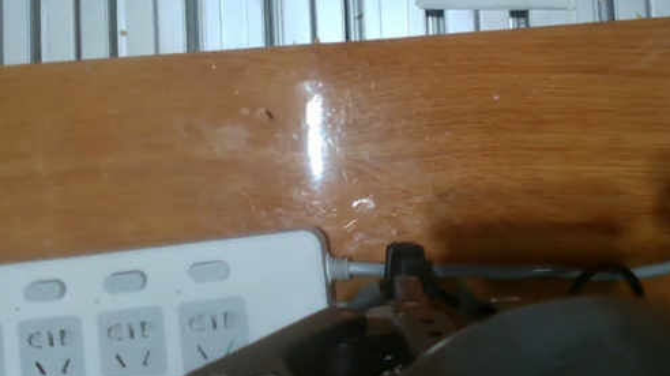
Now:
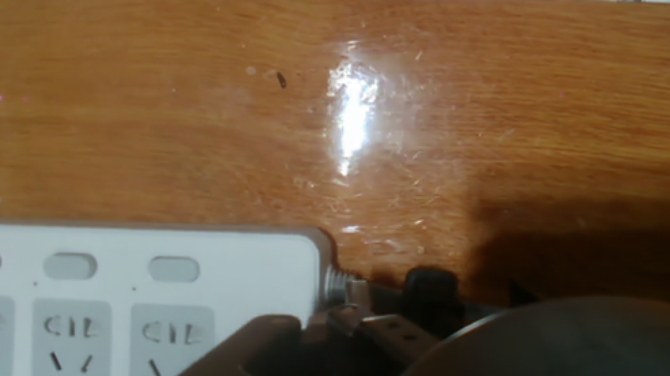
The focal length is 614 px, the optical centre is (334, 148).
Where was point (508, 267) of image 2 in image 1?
[461, 235]
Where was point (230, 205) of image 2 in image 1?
[241, 218]
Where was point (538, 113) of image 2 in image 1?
[467, 117]
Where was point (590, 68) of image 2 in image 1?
[500, 80]
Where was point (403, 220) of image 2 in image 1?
[377, 211]
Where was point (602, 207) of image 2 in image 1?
[523, 181]
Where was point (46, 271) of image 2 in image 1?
[106, 289]
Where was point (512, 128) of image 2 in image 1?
[450, 131]
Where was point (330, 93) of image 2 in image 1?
[308, 121]
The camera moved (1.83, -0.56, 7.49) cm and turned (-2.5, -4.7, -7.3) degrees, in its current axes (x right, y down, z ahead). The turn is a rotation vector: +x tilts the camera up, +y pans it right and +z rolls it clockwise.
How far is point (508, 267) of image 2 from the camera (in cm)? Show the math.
Match in image 1: (461, 235)
Lens distortion: small
Corrected for the turn = (461, 235) rotated by (2.5, 4.7, 7.3) degrees = (503, 228)
Parallax in y = 228 - 267 = -39 px
Pixels from centre = 228 - 148 = 80 px
Depth = (focal length · move down - pixels from centre · move ahead) / parallax = (614 · (-0.56) - 80 · 7.49) / (-39) = (-343.84 - 599.2) / (-39) = -943.04 / (-39) = 24.2 cm
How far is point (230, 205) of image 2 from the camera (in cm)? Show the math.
Match in image 1: (241, 218)
Lens distortion: small
Corrected for the turn = (241, 218) rotated by (2.5, 4.7, 7.3) degrees = (286, 181)
Parallax in x = 286 - 230 = 56 px
Pixels from centre = 286 - 334 = -48 px
Depth = (focal length · move right - pixels from centre · move ahead) / parallax = (614 · 1.83 - (-48) · 7.49) / 56 = (1123.62 - (-359.52)) / 56 = 1483.14 / 56 = 26.5 cm
